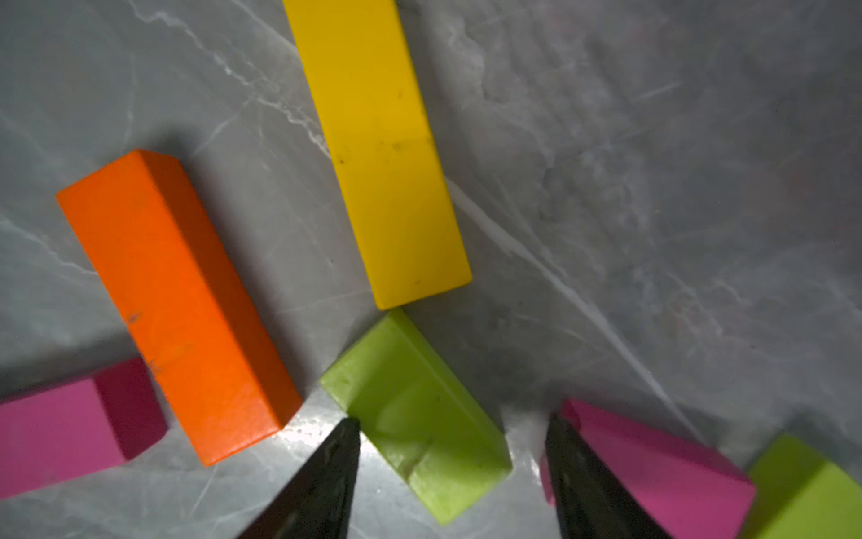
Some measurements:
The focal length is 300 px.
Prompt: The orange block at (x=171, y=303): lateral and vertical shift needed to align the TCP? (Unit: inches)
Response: Roughly 3.3 in left and 1.4 in up.

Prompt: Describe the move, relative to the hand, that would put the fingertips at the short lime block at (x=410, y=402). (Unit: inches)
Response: To get to the short lime block at (x=410, y=402): 0.4 in left, 0.4 in up and 0.1 in forward.

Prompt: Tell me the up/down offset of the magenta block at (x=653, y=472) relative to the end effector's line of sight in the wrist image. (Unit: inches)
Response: Looks like 0.5 in down.

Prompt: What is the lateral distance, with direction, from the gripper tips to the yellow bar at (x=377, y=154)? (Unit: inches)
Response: Close to 0.7 in left.

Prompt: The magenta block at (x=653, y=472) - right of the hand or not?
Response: yep

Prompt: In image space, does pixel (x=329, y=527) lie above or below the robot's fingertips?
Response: In the picture, pixel (x=329, y=527) is below the robot's fingertips.

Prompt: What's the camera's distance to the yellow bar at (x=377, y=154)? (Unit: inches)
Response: I'd estimate 3.5 in.

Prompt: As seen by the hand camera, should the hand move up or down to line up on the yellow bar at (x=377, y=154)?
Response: In the picture, up.

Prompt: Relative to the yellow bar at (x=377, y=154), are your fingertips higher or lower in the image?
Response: In the image, the fingertips appear lower than the yellow bar at (x=377, y=154).

